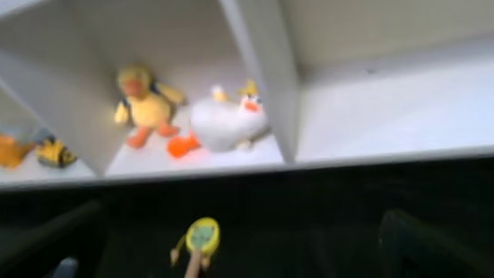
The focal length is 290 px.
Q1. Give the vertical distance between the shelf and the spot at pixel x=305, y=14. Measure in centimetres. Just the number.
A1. 9.4

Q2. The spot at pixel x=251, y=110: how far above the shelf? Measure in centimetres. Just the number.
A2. 5.7

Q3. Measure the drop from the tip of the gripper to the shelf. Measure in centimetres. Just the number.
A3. 20.4

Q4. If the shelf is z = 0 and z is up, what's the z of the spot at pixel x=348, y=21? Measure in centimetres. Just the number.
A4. 6.7

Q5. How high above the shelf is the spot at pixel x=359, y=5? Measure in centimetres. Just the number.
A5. 8.7

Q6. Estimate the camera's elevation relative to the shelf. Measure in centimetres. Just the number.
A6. 28.7

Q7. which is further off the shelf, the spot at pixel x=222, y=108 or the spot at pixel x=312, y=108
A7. spot at pixel x=222, y=108

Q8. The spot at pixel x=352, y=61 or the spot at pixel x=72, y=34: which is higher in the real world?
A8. spot at pixel x=72, y=34

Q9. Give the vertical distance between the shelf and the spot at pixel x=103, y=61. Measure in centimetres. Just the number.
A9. 12.2

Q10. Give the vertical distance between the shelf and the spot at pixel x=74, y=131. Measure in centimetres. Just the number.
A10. 8.4

